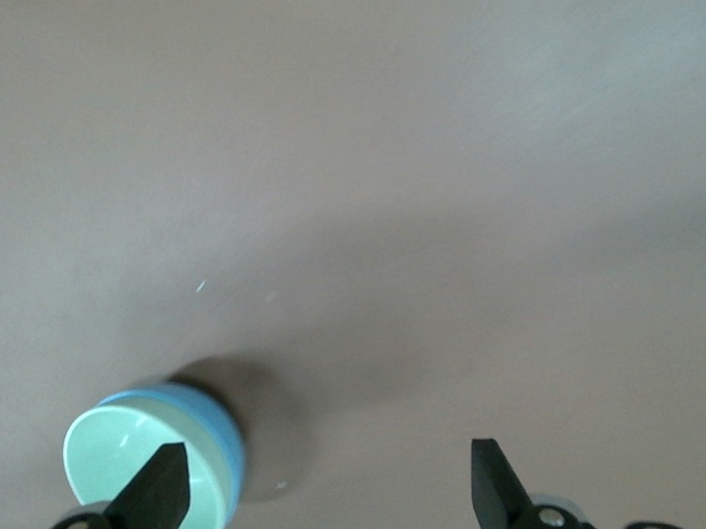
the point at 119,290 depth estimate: 39.4 cm.
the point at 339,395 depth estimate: 37.3 cm.
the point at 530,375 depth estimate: 33.7 cm.
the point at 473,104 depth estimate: 30.9 cm.
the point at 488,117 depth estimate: 30.8 cm.
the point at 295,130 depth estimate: 33.8 cm.
